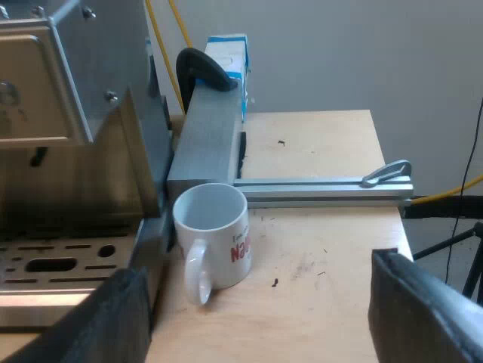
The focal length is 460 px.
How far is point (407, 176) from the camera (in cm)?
63.4
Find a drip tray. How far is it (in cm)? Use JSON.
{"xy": [60, 265], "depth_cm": 51.0}
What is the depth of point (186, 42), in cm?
136.0
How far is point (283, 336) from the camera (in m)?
0.481
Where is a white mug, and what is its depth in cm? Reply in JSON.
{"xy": [215, 235], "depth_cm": 48.0}
